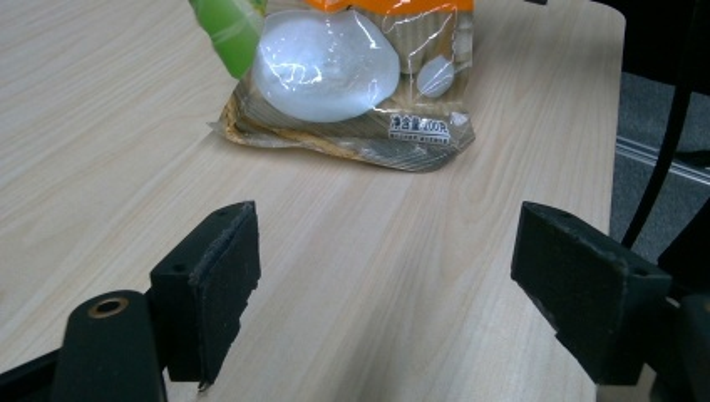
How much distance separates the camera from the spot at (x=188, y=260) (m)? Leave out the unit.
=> 0.071
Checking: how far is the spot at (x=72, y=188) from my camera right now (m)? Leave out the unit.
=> 0.189
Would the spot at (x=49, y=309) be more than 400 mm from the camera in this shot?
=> No.
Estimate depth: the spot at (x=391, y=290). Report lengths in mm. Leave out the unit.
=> 166
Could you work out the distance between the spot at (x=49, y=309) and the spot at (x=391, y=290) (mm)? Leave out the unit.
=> 147
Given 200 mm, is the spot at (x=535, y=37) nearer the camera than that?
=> No.
